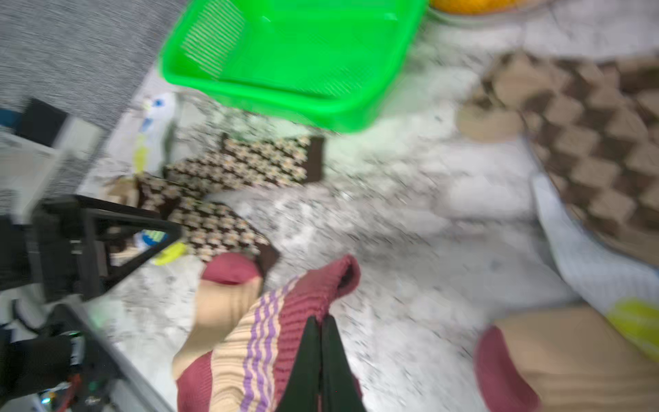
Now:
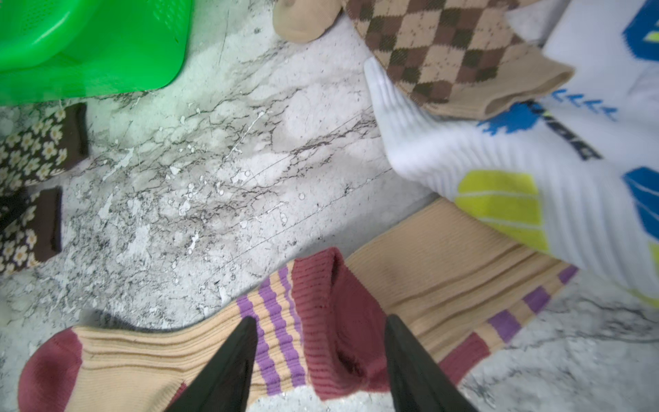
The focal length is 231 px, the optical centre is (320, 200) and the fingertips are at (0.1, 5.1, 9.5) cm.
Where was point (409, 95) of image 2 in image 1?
[581, 220]
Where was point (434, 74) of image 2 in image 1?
[605, 210]
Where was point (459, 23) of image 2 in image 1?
[636, 181]
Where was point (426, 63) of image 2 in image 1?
[599, 199]
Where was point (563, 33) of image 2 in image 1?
out of view
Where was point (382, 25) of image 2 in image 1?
[561, 157]
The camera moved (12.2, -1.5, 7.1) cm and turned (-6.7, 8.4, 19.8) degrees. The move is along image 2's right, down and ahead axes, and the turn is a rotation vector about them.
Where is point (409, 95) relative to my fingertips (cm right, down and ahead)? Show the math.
Match in image 1: (581, 220)
Lens distortion: small
Corrected for the turn = (581, 220) rotated by (6.7, -8.4, -19.8) degrees = (507, 119)
Parallax in x = 507 − 409 = 98 px
Pixels from centre = 507 − 320 = 187 px
Depth = (focal length × move right − pixels from centre × move ahead) / parallax = (231 × 12.2 − 187 × 7.1) / 98 = (2818.2 − 1327.7) / 98 = 1490.5 / 98 = 15.2 cm
Right of the camera ≈ 5.9 cm
Down from the camera ≈ -6.4 cm
From the fingertips = (right, down, depth) − fingertips = (5.9, -6.4, 15.2) − (0.1, 5.1, 9.5) = (5.8, -11.5, 5.7) cm
Between the fingers? no
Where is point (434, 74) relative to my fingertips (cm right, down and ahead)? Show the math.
Match in image 1: (605, 210)
Lens distortion: small
Corrected for the turn = (605, 210) rotated by (6.7, -8.4, -19.8) degrees = (522, 104)
Parallax in x = 522 − 434 = 88 px
Pixels from centre = 522 − 320 = 202 px
Depth = (focal length × move right − pixels from centre × move ahead) / parallax = (231 × 12.2 − 202 × 7.1) / 88 = (2818.2 − 1434.2) / 88 = 1384 / 88 = 15.7 cm
Right of the camera ≈ 7.8 cm
Down from the camera ≈ -7.9 cm
From the fingertips = (right, down, depth) − fingertips = (7.8, -7.9, 15.7) − (0.1, 5.1, 9.5) = (7.7, -13.0, 6.2) cm
Between the fingers? no
